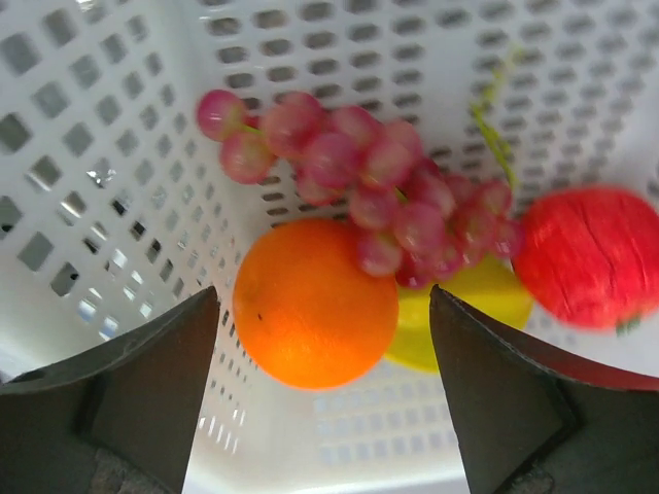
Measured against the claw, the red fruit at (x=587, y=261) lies right.
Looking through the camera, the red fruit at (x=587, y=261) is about 171 mm away.
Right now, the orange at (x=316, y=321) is 10 mm from the gripper tips.
